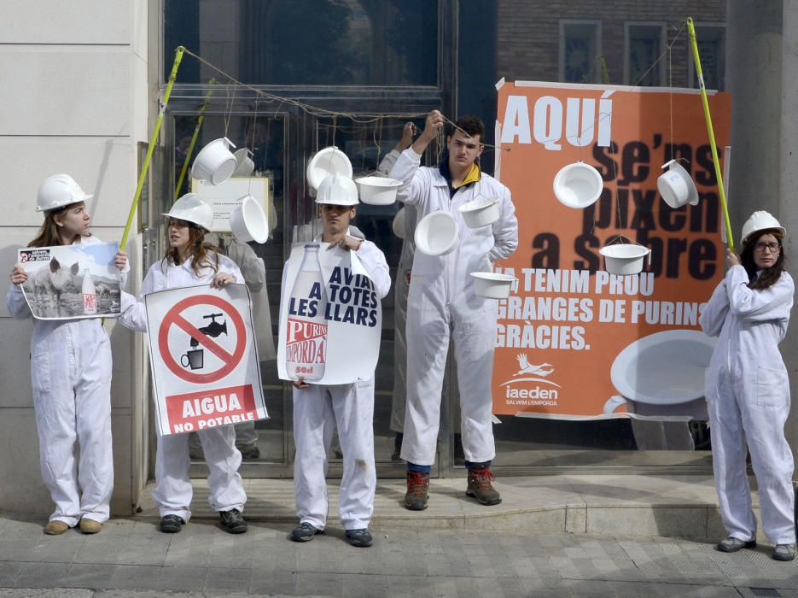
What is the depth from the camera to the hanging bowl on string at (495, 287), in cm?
653.1
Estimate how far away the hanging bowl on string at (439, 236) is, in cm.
664.5
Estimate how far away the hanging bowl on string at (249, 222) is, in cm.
655.1
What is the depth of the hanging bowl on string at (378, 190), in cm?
651.6
